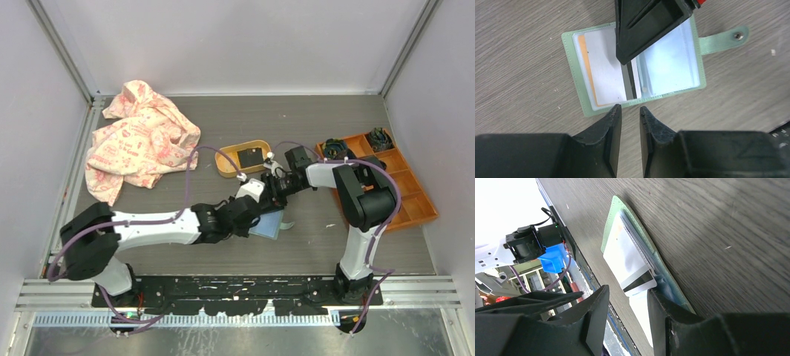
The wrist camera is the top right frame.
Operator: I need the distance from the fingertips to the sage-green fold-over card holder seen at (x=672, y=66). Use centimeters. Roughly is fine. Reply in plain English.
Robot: approx 9 cm
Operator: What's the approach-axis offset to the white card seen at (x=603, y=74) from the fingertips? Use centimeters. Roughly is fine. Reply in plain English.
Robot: It's 6 cm.
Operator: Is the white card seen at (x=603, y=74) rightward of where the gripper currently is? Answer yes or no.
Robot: No.
